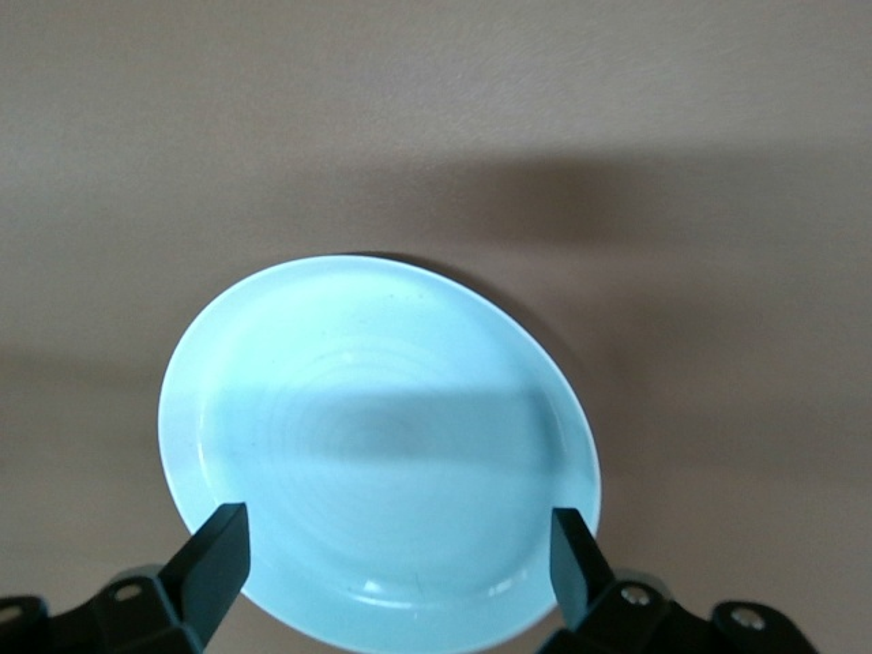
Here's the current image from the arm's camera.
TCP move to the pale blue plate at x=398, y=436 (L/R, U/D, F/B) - left by 6 millimeters, up by 7 millimeters, forward by 62 millimeters
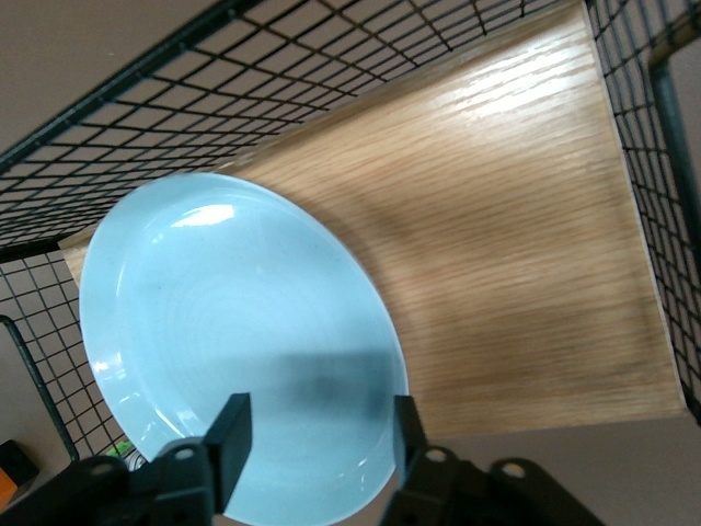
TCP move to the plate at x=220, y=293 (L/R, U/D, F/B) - left by 53 millimeters, up by 41 millimeters, forward by 48 millimeters
